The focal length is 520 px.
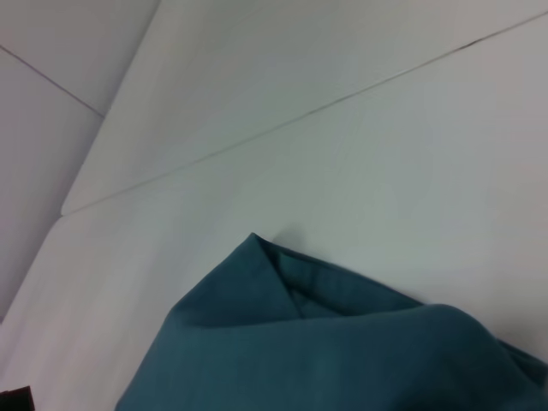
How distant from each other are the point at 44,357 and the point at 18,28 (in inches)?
22.69

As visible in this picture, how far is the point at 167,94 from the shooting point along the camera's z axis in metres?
0.770

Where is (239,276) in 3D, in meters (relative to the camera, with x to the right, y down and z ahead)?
(-0.028, 0.049, 0.373)

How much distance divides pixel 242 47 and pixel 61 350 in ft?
1.359

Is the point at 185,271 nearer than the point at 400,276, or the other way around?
the point at 400,276

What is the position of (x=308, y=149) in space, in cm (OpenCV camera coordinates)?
(2.5, -4.9, 43.2)

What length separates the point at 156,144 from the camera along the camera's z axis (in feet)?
2.283

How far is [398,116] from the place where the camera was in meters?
0.373

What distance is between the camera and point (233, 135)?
1.793 ft

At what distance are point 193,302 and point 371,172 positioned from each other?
0.497ft

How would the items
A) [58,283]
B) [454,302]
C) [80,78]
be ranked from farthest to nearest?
[80,78], [58,283], [454,302]

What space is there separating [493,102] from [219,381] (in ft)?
0.743

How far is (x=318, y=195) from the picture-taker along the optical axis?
391mm

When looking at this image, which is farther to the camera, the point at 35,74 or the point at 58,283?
the point at 35,74

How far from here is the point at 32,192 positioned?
87.3cm

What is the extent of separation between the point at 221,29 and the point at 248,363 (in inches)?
23.49

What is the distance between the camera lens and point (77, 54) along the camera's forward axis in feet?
3.125

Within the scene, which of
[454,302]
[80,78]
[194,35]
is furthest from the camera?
[80,78]

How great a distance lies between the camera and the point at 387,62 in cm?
41.6

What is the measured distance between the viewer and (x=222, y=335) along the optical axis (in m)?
0.274

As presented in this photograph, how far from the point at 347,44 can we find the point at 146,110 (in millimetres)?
416

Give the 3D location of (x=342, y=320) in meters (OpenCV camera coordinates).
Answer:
(0.028, 0.051, 0.234)
